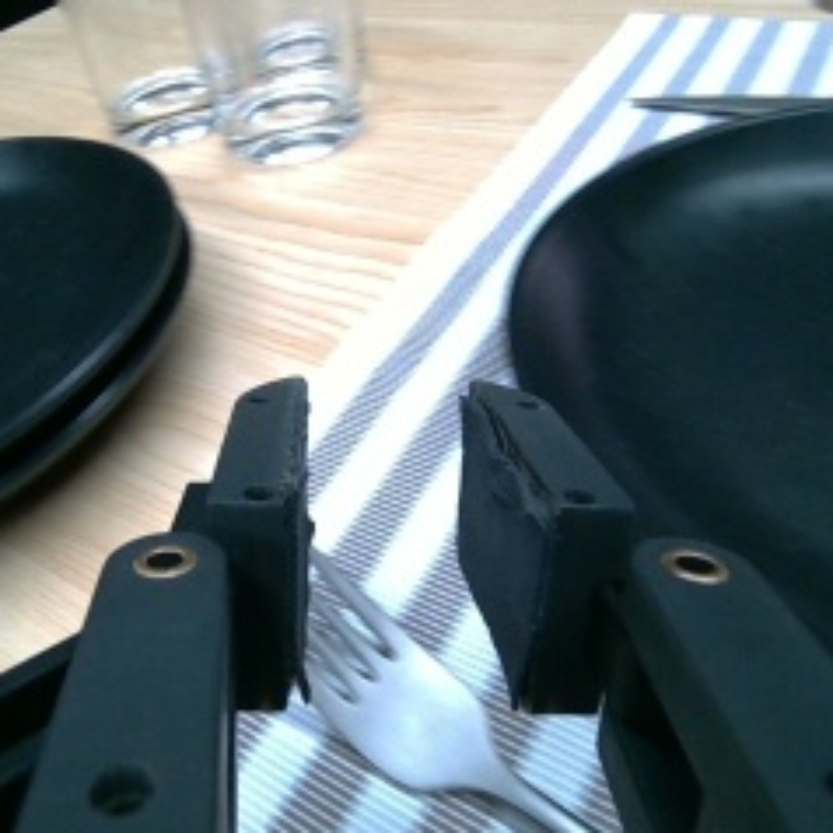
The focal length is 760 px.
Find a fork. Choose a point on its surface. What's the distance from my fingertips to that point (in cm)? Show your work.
Where the fingertips would meet: pixel (384, 464), depth ≈ 11.2 cm
Fork: pixel (407, 701), depth ≈ 14.6 cm
Ahead = object depth - fingertip depth = 14.6 - 11.2 = 3.4 cm
Right of the fingertips ≈ 0.7 cm
Down from the fingertips ≈ 4.8 cm
Total distance = √(ahead² + right² + down²) = √(3.4² + 0.7² + 4.8²) = 5.9 cm
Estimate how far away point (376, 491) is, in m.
0.187
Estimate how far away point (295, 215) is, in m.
0.294
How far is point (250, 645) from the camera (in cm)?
7.8
